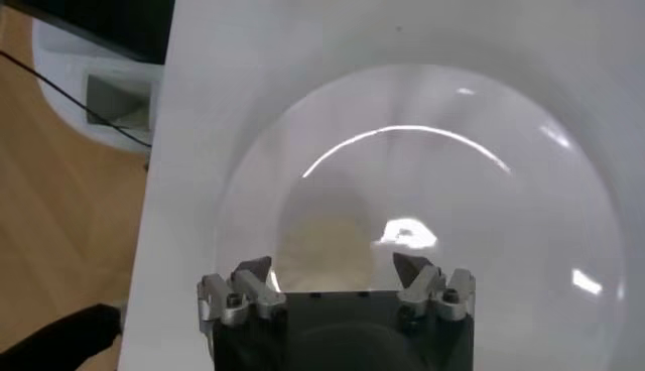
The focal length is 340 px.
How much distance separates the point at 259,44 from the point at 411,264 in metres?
0.23

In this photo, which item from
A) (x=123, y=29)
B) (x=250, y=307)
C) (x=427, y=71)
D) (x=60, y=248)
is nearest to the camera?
(x=250, y=307)

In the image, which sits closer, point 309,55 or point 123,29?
point 309,55

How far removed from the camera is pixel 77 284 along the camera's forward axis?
3.741 ft

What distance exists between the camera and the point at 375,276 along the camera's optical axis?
0.938 feet

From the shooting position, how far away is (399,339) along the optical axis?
0.12 metres

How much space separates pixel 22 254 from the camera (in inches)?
45.39

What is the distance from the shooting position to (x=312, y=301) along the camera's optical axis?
0.507 feet

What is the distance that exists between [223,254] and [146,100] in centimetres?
83.9

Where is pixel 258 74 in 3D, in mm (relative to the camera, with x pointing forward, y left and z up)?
(304, 62, 105)

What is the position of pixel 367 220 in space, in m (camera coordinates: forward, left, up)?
(0.288, -0.035, -0.027)

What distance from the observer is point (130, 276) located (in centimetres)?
111.9

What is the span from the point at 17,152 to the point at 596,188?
1.58 m

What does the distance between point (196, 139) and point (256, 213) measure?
9.1cm

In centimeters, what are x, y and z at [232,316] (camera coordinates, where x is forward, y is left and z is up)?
(13.6, 3.8, -5.1)

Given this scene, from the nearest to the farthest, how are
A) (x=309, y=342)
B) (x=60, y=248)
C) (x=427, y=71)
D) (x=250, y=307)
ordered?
(x=309, y=342) → (x=250, y=307) → (x=427, y=71) → (x=60, y=248)

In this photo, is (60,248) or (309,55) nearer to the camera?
(309,55)

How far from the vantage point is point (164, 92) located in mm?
307

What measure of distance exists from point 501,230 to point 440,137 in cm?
9.4

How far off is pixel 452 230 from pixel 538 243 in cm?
7.3

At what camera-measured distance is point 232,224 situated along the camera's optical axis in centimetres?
28.1

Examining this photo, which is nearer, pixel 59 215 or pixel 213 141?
pixel 213 141

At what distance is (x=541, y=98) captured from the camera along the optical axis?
29.2cm
